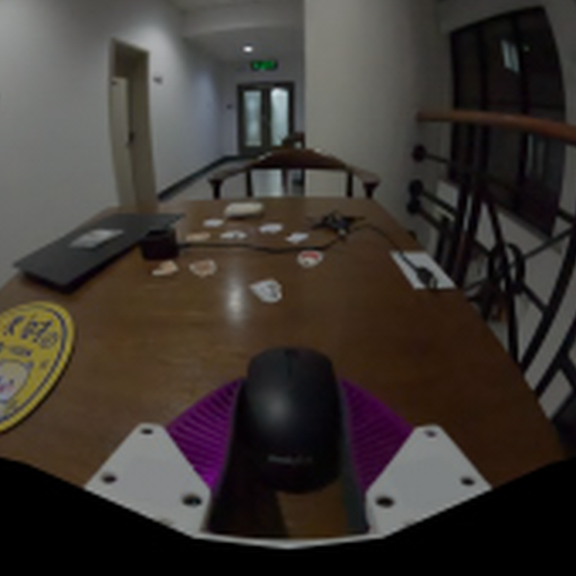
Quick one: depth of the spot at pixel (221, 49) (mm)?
4195 millimetres from the camera.
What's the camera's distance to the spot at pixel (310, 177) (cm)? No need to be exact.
It's about 181 centimetres away.
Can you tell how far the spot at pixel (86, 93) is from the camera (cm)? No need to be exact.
Roughly 165 centimetres.
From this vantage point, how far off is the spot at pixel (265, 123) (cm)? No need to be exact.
Its depth is about 616 centimetres.
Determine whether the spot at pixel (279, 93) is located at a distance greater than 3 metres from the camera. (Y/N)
Y.
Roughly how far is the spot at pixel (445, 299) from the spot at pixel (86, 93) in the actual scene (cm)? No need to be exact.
Around 289 centimetres.
